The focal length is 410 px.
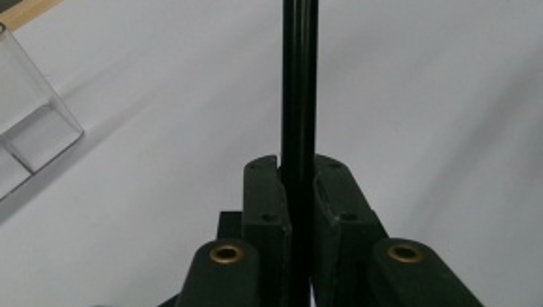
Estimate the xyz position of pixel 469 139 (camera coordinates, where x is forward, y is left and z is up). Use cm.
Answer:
(22.5, -10.6, 0.7)

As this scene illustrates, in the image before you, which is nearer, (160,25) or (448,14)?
(448,14)

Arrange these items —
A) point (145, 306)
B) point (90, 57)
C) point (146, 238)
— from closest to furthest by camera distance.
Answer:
1. point (145, 306)
2. point (146, 238)
3. point (90, 57)

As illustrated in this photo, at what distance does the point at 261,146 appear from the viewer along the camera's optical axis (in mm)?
244

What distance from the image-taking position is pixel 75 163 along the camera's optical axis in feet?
0.845

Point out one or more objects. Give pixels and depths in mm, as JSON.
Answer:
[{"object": "handle", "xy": [298, 130], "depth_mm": 81}]

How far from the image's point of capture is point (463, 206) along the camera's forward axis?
202mm

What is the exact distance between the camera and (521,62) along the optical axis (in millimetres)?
253

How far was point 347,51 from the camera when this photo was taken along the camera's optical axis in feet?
0.931

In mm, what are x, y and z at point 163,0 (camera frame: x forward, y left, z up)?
(362, 96, 136)

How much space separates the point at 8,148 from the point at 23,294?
86 millimetres

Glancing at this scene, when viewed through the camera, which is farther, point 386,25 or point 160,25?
point 160,25

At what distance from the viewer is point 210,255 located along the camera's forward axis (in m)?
0.068

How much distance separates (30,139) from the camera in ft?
0.794

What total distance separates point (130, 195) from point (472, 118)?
201mm

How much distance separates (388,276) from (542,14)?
0.287 metres

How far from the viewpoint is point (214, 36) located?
319 mm

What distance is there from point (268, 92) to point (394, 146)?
89mm
